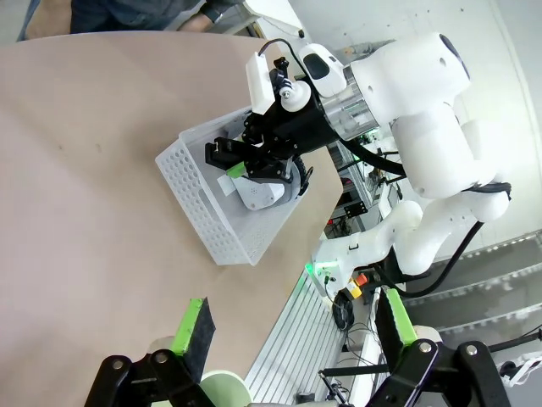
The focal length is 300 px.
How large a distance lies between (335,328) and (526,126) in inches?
128.54

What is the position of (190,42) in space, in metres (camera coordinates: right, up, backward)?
(-0.185, 0.378, -0.568)

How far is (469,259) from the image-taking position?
3.431 m

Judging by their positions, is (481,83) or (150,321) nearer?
(150,321)

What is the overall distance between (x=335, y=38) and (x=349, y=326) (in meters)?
3.212

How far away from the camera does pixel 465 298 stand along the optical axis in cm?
306.7

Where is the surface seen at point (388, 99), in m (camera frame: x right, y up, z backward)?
(0.117, 0.126, -0.292)

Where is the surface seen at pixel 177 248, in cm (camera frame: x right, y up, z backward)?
(-14.3, -4.3, -42.3)

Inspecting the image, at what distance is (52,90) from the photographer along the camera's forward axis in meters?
0.295

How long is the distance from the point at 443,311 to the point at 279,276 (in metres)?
3.335

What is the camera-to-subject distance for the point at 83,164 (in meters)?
0.324

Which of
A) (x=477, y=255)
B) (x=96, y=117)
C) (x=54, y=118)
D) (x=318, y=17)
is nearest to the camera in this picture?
(x=54, y=118)

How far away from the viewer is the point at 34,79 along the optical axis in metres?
0.271

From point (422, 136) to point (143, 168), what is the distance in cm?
36.8

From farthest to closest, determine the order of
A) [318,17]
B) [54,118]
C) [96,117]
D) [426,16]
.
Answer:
1. [318,17]
2. [426,16]
3. [96,117]
4. [54,118]

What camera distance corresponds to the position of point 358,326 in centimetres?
114.6

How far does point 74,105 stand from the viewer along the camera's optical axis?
1.056ft

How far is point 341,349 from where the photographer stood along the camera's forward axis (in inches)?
42.98

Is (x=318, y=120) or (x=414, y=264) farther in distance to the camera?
(x=414, y=264)

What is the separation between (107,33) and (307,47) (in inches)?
13.36

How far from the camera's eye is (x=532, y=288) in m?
2.456

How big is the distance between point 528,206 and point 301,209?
3.640 m

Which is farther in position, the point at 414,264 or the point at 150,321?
the point at 414,264
